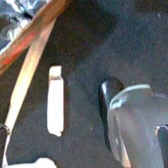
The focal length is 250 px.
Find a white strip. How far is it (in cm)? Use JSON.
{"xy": [55, 99], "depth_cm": 61.6}
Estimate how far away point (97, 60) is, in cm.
62.4
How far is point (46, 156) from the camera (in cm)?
66.8
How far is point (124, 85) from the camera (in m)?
0.629
